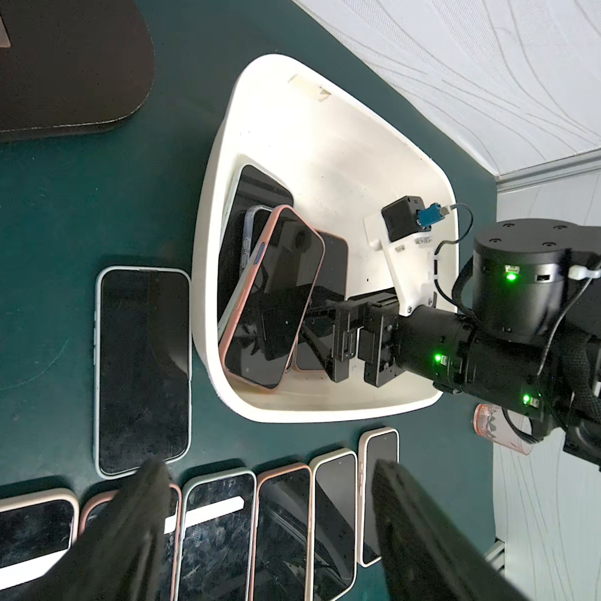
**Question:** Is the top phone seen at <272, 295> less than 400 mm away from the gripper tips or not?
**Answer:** yes

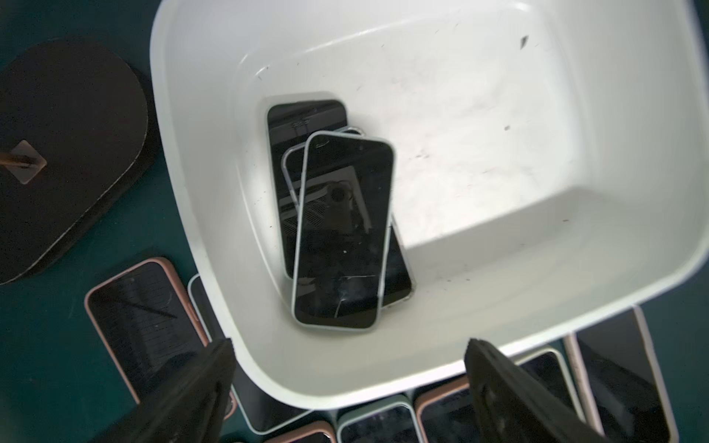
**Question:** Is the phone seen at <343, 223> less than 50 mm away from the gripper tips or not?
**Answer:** no

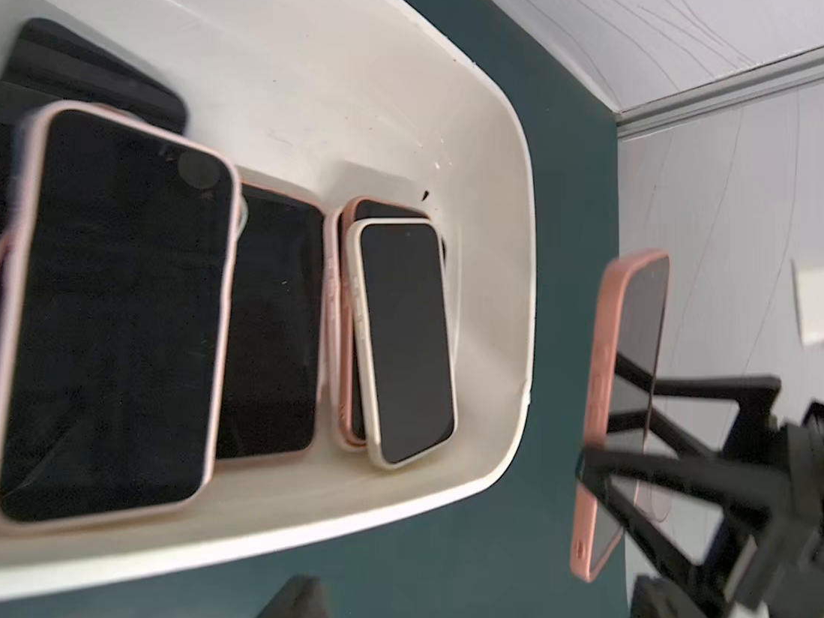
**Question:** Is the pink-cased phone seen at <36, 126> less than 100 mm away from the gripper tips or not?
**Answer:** no

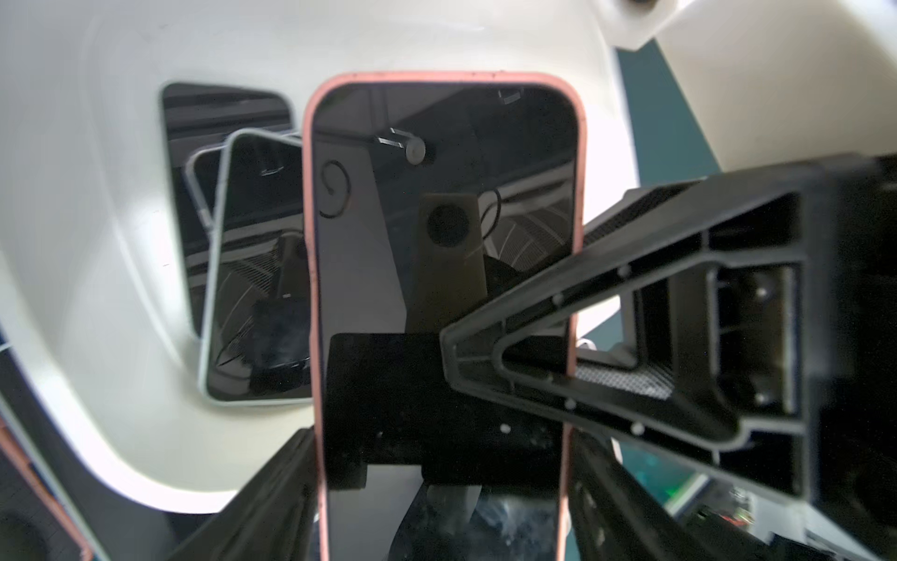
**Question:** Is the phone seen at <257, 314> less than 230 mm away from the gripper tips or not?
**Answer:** yes

